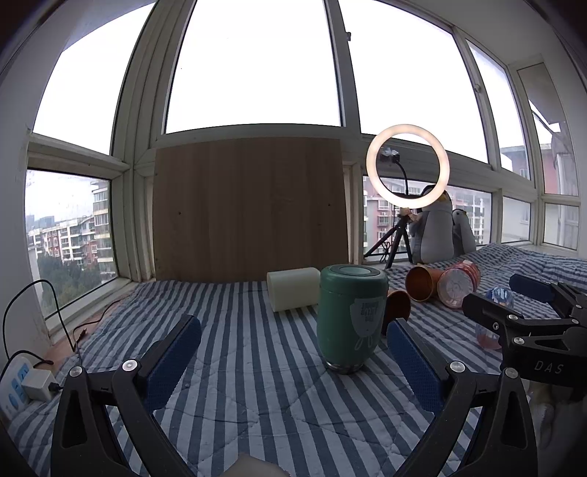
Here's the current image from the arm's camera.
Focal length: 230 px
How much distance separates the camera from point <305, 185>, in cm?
60.6
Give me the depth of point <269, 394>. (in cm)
20.4
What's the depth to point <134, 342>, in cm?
26.8
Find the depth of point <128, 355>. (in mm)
236
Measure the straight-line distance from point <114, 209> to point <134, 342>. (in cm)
47.9
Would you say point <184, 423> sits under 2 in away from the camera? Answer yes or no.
no
